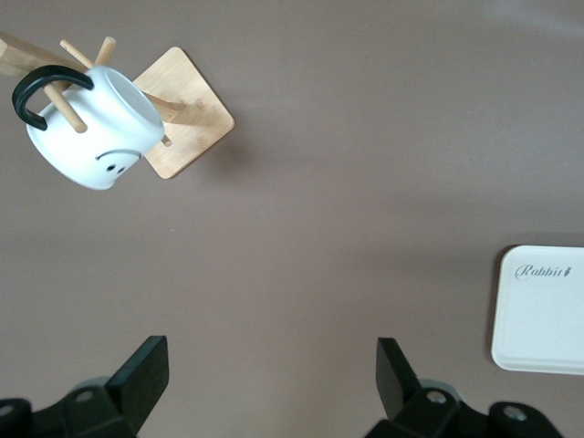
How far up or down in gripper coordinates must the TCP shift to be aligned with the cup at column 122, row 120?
Up 0.138 meters.

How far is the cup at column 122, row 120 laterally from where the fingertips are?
Left 0.140 meters.

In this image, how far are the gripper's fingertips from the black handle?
0.284 meters.

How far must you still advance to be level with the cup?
0.154 meters.

